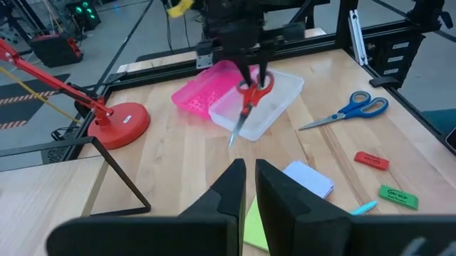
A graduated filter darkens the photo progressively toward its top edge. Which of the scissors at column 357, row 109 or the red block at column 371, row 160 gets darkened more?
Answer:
the scissors
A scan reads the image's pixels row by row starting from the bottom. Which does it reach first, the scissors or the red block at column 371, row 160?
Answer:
the red block
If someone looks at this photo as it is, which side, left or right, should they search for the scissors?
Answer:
right
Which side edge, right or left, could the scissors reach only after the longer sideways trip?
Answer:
left
